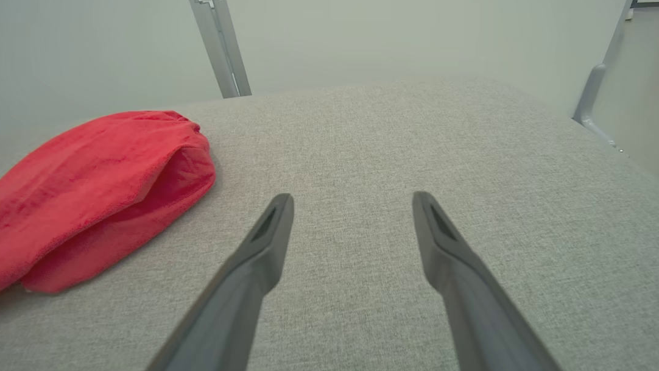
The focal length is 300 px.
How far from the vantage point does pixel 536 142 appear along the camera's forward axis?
0.297 m

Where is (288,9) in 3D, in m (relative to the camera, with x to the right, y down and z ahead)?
(-0.088, -0.376, 0.627)

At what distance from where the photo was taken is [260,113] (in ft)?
1.236

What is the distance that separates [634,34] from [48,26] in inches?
146.33

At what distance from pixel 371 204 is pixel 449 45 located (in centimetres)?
64.7

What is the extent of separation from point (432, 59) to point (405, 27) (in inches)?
4.31

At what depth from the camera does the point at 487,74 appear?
0.770 m

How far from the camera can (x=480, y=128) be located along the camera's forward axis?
319mm

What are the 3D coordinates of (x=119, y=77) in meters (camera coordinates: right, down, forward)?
(-0.474, -0.245, 0.675)

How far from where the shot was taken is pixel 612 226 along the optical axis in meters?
0.212

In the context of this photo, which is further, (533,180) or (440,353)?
(533,180)

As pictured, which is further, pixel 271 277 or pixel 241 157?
pixel 241 157

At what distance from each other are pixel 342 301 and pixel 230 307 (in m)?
0.128

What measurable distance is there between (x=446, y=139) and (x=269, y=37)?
0.519 metres

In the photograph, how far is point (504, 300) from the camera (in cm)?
6.6

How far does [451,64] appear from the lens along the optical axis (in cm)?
74.0

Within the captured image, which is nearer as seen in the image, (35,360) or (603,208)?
(35,360)

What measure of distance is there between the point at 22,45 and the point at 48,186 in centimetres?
67.5

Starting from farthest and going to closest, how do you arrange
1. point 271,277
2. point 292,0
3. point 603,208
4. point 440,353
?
point 292,0
point 603,208
point 440,353
point 271,277

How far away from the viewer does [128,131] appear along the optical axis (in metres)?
0.243

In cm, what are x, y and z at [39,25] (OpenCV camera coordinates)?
(-59.8, -32.8, 59.6)

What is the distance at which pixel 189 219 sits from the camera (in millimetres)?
243

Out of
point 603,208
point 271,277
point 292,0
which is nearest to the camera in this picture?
point 271,277
